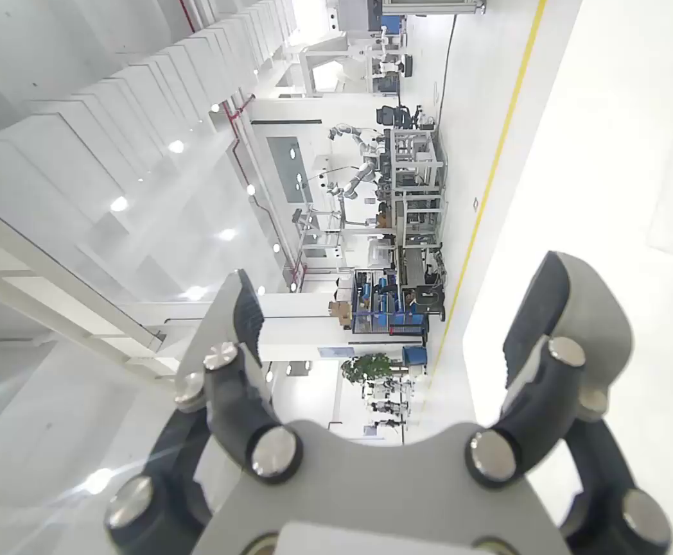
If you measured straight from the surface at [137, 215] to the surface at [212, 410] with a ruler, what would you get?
Approximately 5.72 meters.
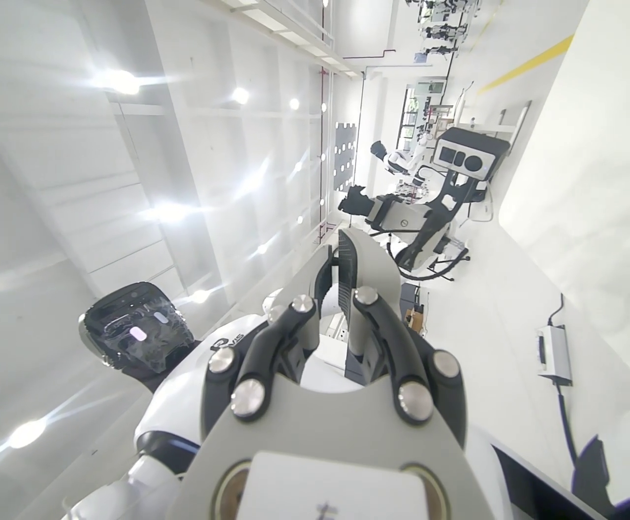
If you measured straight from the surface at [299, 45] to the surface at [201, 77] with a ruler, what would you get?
Approximately 3.06 meters.
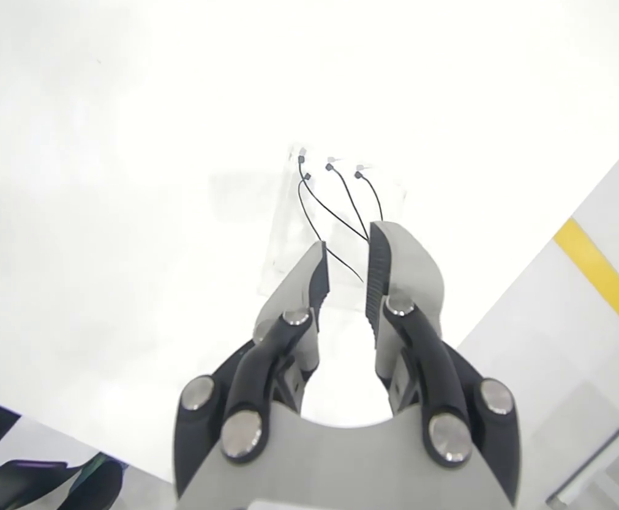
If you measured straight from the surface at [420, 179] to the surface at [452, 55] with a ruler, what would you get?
Approximately 0.09 meters.
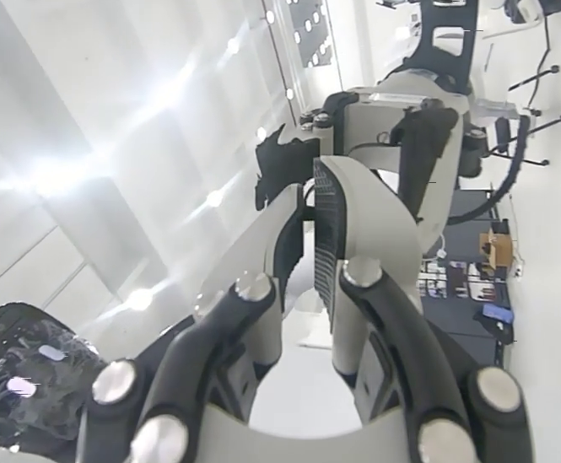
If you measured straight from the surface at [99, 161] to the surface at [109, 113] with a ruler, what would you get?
Approximately 0.58 meters.
